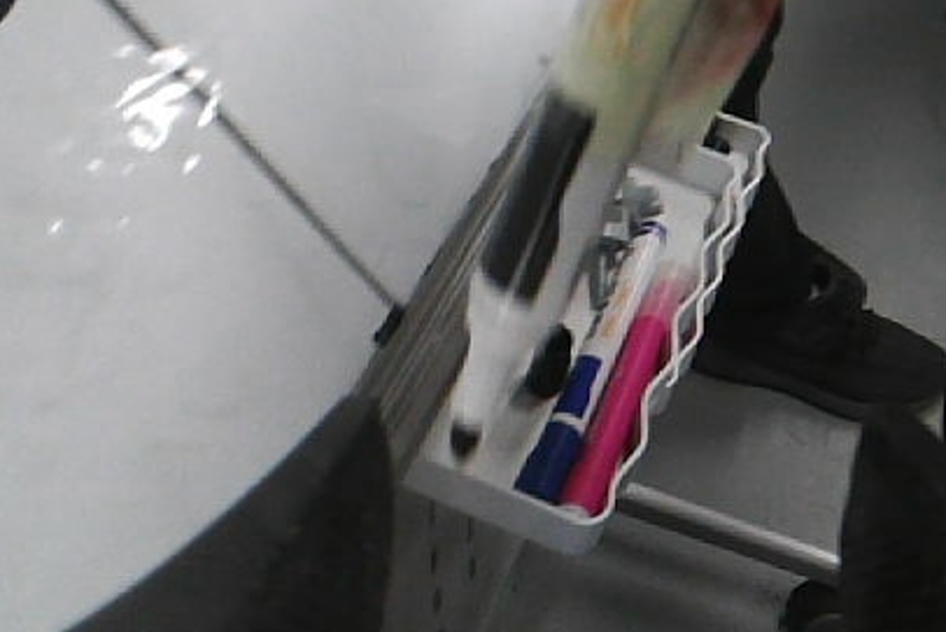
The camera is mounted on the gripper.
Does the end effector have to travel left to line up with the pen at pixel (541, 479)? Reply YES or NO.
YES
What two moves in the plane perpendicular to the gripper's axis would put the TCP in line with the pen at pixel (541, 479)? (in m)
left 0.026, down 0.189
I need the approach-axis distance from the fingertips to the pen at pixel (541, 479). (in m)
0.258
